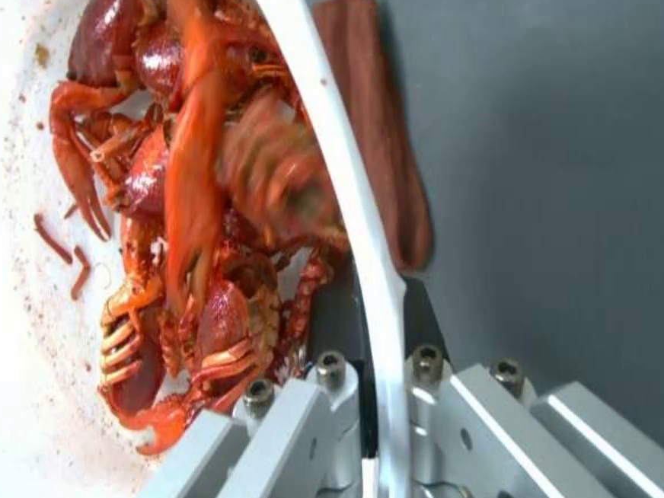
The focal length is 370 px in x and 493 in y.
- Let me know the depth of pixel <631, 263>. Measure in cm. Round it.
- 28 centimetres from the camera.
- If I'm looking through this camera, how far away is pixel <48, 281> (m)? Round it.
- Maybe 0.18 metres.
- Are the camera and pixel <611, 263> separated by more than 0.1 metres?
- yes
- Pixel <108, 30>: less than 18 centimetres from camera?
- yes
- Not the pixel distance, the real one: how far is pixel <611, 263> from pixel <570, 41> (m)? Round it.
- About 0.13 metres apart.
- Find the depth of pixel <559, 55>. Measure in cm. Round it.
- 28 centimetres.
